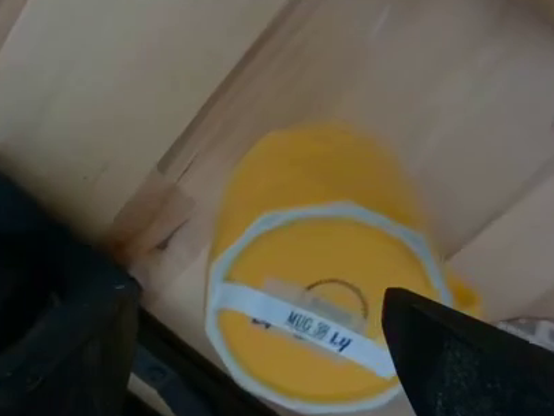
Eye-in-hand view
Relative to the hand, does the plain yellow mug located at (312, 304) fall on the left or right?
A) right
B) left
A

Ignoring left-right and up-down, how far ahead of the fingers along the tool axis is the plain yellow mug located at (312, 304)?
0.020 metres

